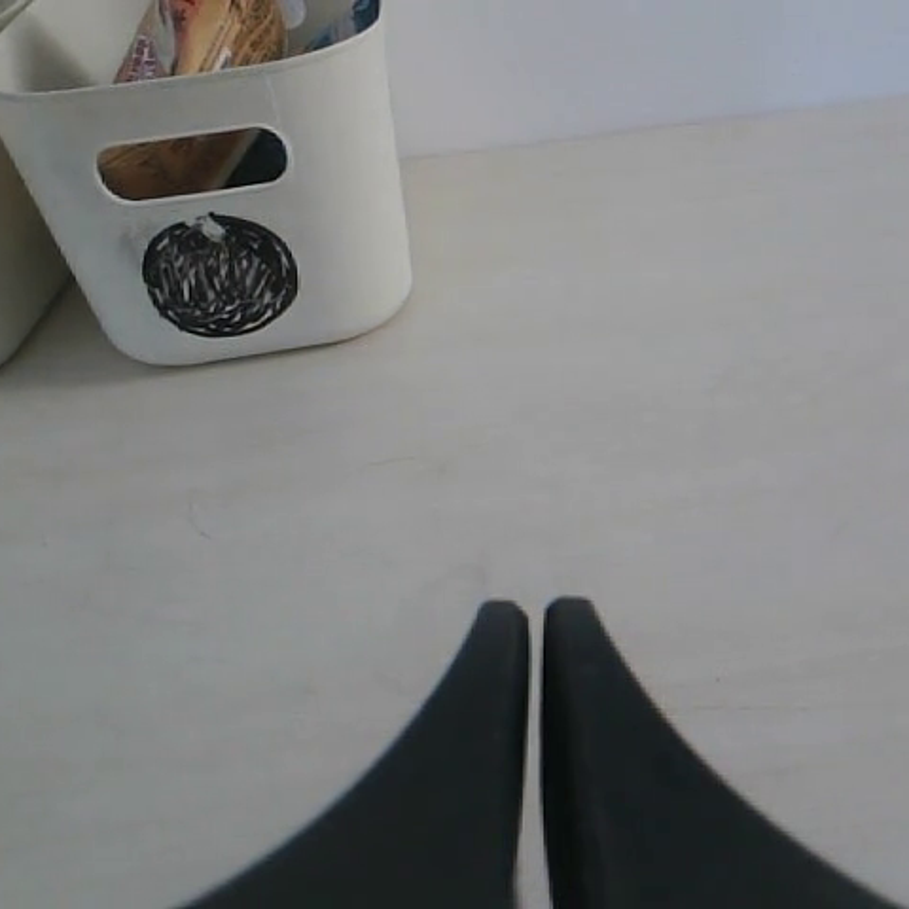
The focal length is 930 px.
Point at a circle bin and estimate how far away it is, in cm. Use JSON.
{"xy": [290, 264], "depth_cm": 43.6}
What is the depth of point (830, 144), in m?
0.623
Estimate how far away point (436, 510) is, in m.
0.375
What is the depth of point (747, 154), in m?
0.620
